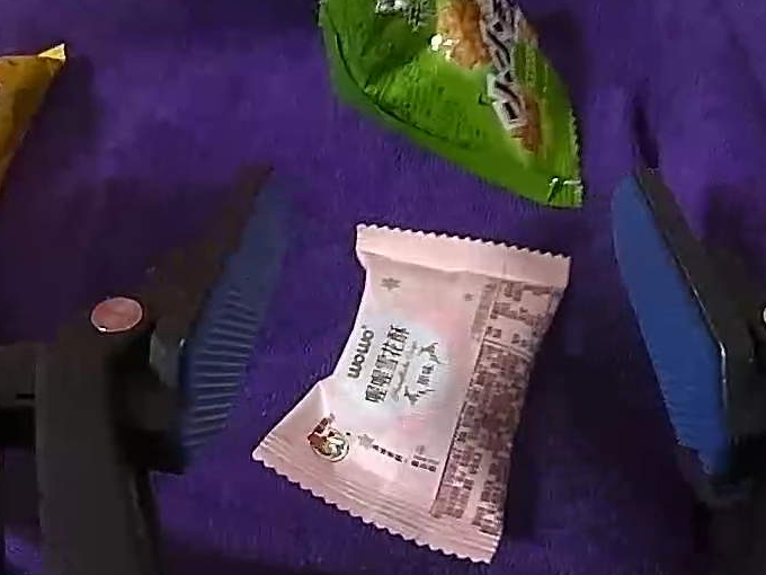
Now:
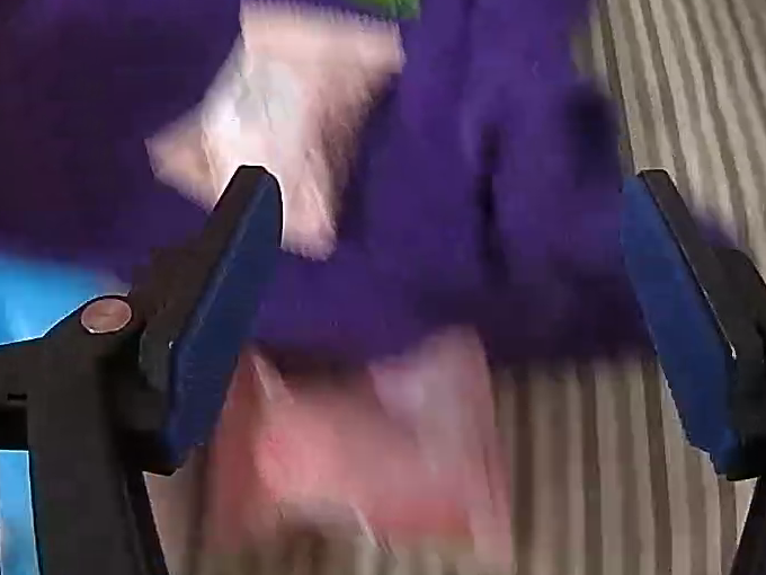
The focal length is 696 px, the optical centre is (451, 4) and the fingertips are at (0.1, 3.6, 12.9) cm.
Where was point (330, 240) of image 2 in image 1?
[492, 534]
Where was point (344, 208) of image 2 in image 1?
[508, 495]
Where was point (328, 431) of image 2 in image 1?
out of view
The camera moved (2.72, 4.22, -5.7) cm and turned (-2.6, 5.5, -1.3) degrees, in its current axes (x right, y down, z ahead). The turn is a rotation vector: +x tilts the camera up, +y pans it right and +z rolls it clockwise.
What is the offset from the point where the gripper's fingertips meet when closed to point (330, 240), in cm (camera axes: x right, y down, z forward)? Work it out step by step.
Match in image 1: (492, 534)
Lens distortion: too large to triangulate
Estimated depth ≈ 17.1 cm
Right of the camera ≈ -3.1 cm
Down from the camera ≈ 6.1 cm
Offset = (right, down, depth) − fingertips = (-3.1, 6.1, 17.1) − (0.1, 3.6, 12.9) = (-3.2, 2.5, 4.2) cm
Between the fingers? no
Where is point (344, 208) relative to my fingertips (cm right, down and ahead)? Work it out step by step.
Match in image 1: (508, 495)
Lens distortion: too large to triangulate
Estimated depth ≈ 18.0 cm
Right of the camera ≈ -2.9 cm
Down from the camera ≈ 5.5 cm
Offset = (right, down, depth) − fingertips = (-2.9, 5.5, 18.0) − (0.1, 3.6, 12.9) = (-3.0, 1.9, 5.1) cm
Between the fingers? no
